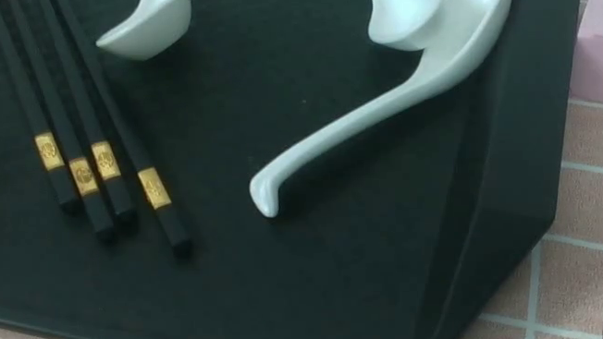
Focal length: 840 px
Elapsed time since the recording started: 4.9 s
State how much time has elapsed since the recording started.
4.9 s have elapsed since the recording started.

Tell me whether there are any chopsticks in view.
Yes, there are chopsticks.

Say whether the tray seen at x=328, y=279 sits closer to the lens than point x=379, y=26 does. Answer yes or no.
Yes.

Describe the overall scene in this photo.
Four black chopsticks with gold bands lie on the left side of a dark, flat surface with a raised, angled edge. White, glossy spoon-like utensils rest near the top, one with a long curved handle. A pinkish tiled or checked surface with pale lines shows at the right.

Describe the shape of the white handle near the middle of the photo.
Long and curved, with a hooked tip

